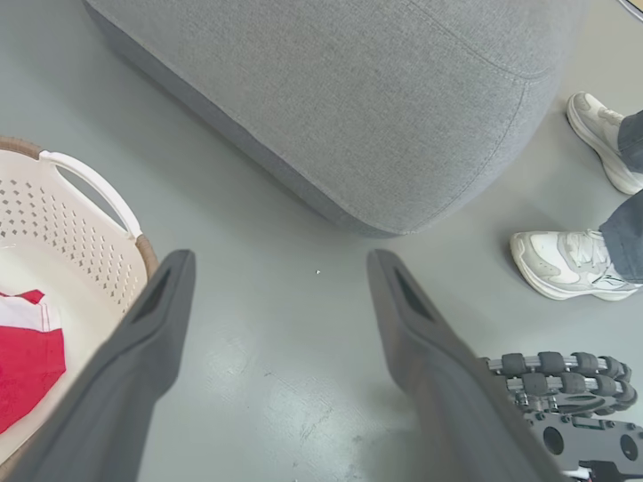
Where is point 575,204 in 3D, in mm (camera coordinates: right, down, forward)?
(517, -76, 924)

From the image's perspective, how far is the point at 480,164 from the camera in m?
0.422

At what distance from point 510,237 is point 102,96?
27.64 inches

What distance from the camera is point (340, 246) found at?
24.90 inches

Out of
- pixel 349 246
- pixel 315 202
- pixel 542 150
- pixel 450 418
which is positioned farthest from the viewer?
pixel 542 150

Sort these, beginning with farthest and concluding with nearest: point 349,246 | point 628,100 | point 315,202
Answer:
point 628,100
point 349,246
point 315,202

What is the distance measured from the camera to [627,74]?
1.307 m

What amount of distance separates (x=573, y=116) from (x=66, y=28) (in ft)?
3.478

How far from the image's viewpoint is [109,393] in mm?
68

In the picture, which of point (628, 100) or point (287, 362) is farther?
point (628, 100)

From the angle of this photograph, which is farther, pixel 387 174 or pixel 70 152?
pixel 70 152

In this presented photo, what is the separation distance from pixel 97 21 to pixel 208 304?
406 mm

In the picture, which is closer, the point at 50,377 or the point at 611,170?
the point at 50,377

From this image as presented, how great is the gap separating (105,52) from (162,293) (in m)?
0.677

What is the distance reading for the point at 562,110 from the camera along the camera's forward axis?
1074 millimetres

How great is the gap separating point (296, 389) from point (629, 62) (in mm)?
1472

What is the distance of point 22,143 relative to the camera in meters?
0.354

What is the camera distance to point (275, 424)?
49.5cm

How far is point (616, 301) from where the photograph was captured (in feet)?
2.750

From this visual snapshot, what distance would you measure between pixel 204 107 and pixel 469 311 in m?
0.486

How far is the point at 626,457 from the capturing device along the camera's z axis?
0.461 metres

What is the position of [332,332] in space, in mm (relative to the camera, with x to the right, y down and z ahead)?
(13, 114, 570)

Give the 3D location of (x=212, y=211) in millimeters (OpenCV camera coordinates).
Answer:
(-145, -39, 577)
